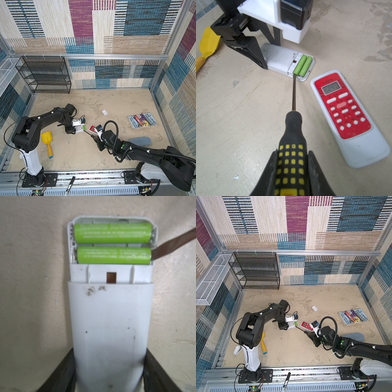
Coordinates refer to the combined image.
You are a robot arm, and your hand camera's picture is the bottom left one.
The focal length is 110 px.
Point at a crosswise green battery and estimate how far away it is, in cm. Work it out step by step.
Location: (114, 255)
Opposite edges: (76, 255), (151, 256)
Span in the image = sqrt((151 - 76)**2 + (256 - 255)**2) = 75 px
True span ~ 4.0 cm
Distance from the camera = focal length * true span / span in the image = 110 * 4.0 / 75 = 5.9 cm
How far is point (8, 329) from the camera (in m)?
0.084
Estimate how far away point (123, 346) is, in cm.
6.9
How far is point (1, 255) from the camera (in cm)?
6.9
